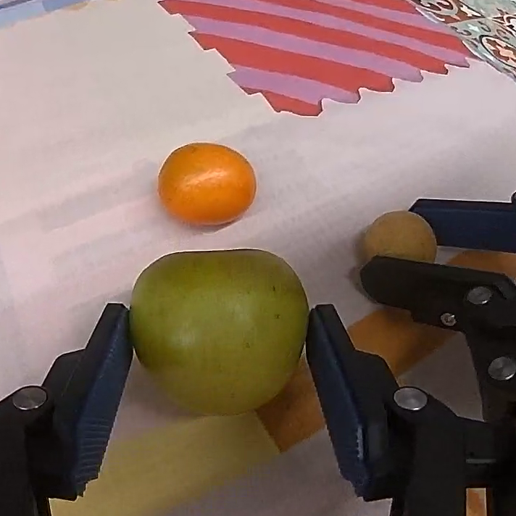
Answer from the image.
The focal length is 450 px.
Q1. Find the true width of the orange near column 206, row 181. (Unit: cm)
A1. 3.5 cm

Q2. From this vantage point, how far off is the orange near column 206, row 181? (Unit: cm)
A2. 15.4 cm

